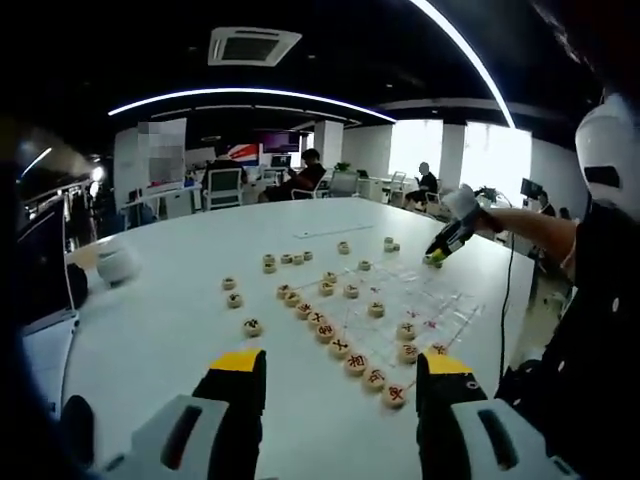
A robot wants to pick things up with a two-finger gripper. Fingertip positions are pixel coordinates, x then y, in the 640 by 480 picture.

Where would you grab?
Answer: [[313, 289], [339, 290]]

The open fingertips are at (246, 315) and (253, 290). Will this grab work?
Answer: No

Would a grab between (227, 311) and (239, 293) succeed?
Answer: Yes

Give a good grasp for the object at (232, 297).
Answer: [[222, 305], [248, 299]]

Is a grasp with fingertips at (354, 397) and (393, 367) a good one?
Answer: Yes

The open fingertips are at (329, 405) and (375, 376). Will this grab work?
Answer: No

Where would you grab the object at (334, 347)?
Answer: [[354, 387], [385, 368]]

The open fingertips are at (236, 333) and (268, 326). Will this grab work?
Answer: Yes

